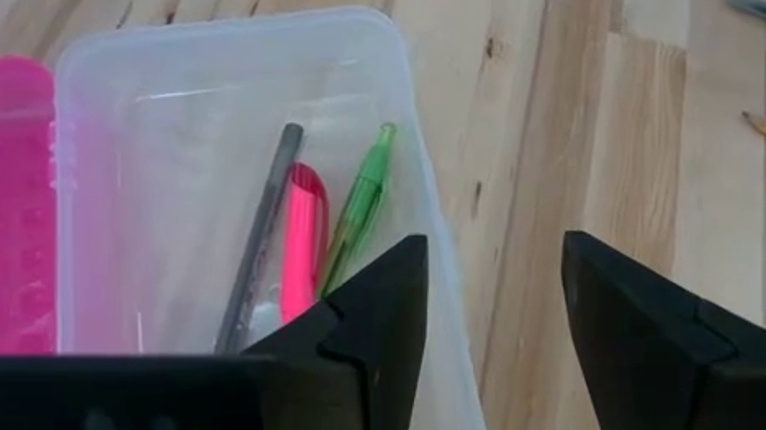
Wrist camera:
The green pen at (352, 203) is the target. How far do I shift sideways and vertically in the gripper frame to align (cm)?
left: 5.1 cm, then down: 3.5 cm
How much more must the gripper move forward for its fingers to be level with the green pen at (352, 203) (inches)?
4.2 in
